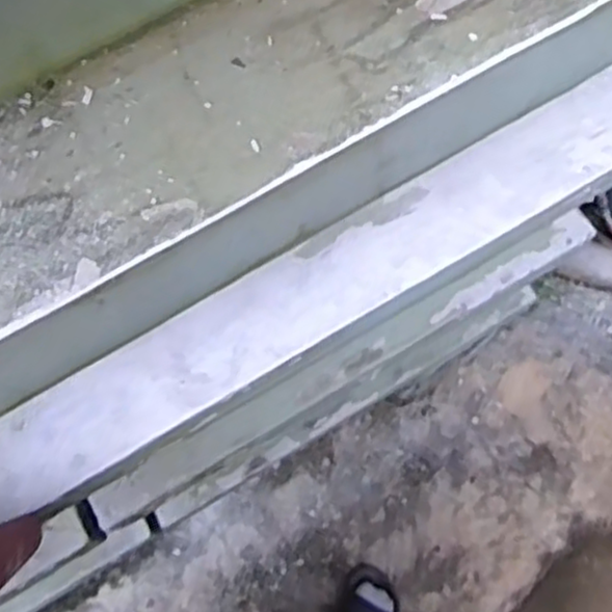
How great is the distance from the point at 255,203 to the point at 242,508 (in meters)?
1.343

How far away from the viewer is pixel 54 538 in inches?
30.95

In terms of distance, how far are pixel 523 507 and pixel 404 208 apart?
113.0cm

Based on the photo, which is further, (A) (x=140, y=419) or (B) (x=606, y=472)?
(B) (x=606, y=472)

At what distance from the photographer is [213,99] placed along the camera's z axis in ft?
0.940

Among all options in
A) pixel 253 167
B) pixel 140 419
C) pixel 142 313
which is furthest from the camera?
pixel 140 419

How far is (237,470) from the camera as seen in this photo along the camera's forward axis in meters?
1.081

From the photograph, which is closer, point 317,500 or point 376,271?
point 376,271

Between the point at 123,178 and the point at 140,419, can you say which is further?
the point at 140,419

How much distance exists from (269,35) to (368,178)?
0.235 ft

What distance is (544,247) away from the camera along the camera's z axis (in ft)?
2.791

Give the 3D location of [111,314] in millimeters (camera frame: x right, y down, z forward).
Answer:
(-75, 2, 300)

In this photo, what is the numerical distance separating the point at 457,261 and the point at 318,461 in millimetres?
1072

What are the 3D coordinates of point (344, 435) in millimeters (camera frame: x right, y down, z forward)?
(77, 252, 1594)

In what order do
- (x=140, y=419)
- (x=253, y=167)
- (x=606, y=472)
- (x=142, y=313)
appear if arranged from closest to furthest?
1. (x=253, y=167)
2. (x=142, y=313)
3. (x=140, y=419)
4. (x=606, y=472)

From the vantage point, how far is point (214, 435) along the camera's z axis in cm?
80.4

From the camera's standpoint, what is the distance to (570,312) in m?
1.652

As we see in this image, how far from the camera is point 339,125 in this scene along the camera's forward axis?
28.0cm

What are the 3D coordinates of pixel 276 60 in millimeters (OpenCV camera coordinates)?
(-11, -95, 288)

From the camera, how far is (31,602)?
1028 mm

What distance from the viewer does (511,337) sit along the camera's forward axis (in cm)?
160.8

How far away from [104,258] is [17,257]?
32 millimetres

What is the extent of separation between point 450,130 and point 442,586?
1347mm
